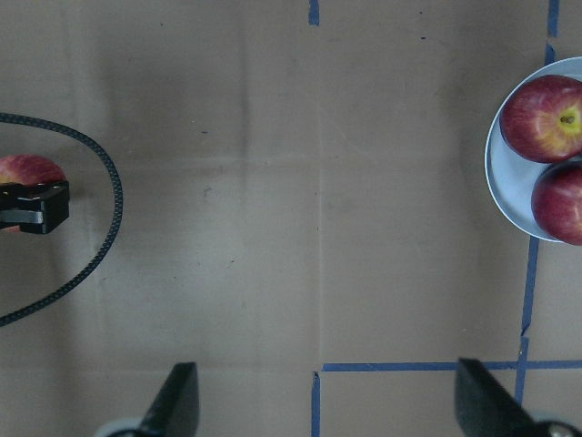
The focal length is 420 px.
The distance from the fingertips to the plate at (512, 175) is 366 mm.
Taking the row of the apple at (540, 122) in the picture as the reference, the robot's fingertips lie below it.
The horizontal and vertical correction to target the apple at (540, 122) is 202 mm to the right and 120 mm up.
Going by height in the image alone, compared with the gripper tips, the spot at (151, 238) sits higher.
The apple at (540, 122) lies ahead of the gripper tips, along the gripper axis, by 222 mm.
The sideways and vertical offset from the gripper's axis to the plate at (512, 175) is 213 mm to the right and 75 mm up.
